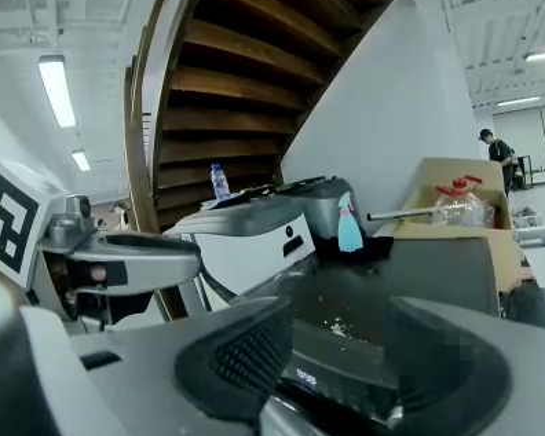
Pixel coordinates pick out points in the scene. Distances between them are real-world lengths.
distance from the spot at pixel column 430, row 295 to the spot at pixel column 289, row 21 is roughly 149.3 cm
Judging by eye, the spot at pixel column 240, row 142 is 182.8 cm from the camera.
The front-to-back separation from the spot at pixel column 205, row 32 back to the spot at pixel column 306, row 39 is 23.4 cm.
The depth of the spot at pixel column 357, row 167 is 159.2 cm.
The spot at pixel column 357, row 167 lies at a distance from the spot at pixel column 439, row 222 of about 96.3 cm.
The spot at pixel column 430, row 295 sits 32.8 cm from the camera.
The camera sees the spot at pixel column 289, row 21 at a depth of 94.6 cm.
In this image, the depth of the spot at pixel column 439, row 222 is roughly 74.9 cm.
